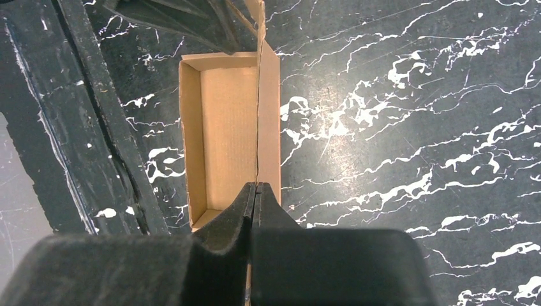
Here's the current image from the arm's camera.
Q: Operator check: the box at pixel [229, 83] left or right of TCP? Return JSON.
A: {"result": "left"}
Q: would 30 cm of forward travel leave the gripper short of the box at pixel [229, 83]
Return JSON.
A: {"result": false}
